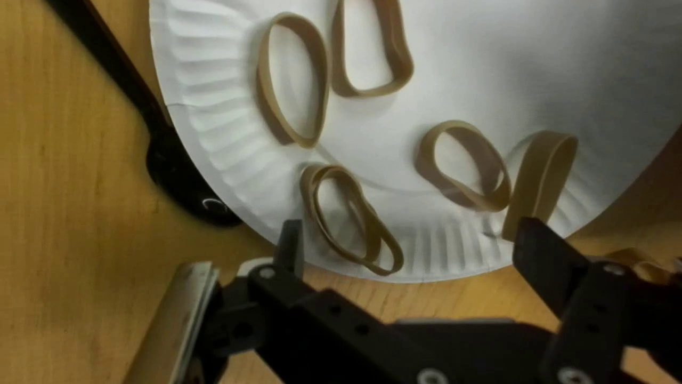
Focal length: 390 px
- line length the glossy black spoon @ (178, 176) to the round white paper plate @ (469, 53): 5 inches
- camera-nearest of the spot at (577, 78) and the spot at (550, 315): The spot at (577, 78)
- the glossy black spoon @ (178, 176) range from camera: 7 inches
- the spot at (608, 154) camera range: 7 inches
- depth at the round white paper plate @ (469, 53): 7 inches
- d(the spot at (577, 78), the spot at (18, 325)): 12 inches
- the spot at (146, 220)/the spot at (50, 52) closer to camera: The spot at (50, 52)
